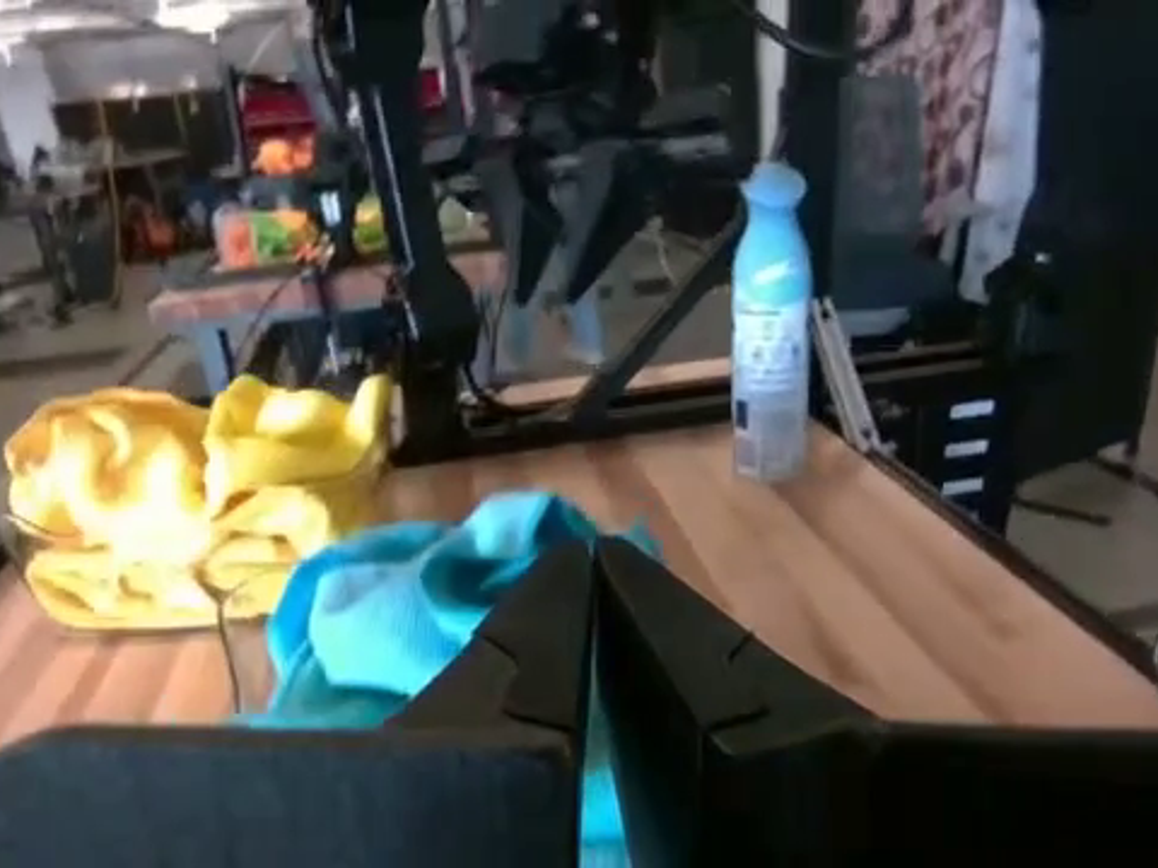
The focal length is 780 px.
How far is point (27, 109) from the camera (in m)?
4.397
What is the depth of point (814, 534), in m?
0.564
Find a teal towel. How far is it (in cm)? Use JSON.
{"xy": [387, 601], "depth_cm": 29.8}
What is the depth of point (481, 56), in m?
0.374
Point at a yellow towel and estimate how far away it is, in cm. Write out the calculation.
Position in the image: (177, 497)
Endpoints: (15, 519), (370, 488)
Apparent size = sqrt((370 - 15)^2 + (519 - 488)^2) = 356 px
Actual size: about 22.8 cm
Depth = focal length * actual size / apparent size = 780 * 22.8 / 356 = 50.0 cm
